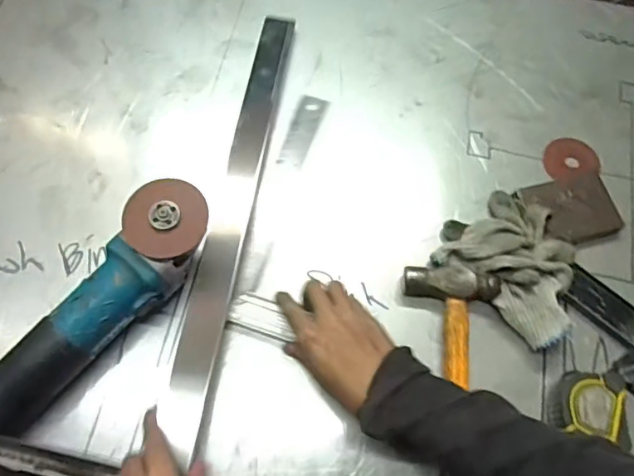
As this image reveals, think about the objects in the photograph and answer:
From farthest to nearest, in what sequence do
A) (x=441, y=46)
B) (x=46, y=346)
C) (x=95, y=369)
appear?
(x=441, y=46) → (x=95, y=369) → (x=46, y=346)

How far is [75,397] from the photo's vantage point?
51.7 cm

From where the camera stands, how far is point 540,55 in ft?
2.328

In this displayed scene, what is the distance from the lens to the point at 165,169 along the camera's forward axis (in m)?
0.604

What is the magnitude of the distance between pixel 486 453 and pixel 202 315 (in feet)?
0.952

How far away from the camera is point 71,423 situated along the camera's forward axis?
1.666ft

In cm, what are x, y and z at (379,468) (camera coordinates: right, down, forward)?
(6.0, 22.0, 50.9)

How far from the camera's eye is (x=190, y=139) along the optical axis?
24.55 inches

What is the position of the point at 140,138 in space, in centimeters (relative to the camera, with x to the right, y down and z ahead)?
(-20.9, -11.8, 62.8)

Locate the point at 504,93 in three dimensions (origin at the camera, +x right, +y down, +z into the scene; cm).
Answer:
(23.8, -18.4, 68.6)

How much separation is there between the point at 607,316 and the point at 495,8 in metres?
0.425

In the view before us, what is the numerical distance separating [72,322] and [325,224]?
28.4cm

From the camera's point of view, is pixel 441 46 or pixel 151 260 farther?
pixel 441 46

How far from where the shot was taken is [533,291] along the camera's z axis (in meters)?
0.542

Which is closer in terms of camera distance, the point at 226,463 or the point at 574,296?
the point at 226,463

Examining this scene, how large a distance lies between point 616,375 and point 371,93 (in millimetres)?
416

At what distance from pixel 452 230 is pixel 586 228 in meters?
0.148

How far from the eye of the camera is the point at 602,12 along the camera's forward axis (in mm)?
745

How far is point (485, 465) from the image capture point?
0.385 meters

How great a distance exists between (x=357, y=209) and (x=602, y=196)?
281 mm

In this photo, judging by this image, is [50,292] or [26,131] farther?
[26,131]

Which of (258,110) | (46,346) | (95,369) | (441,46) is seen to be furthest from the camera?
(441,46)

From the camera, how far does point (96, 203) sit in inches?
23.35
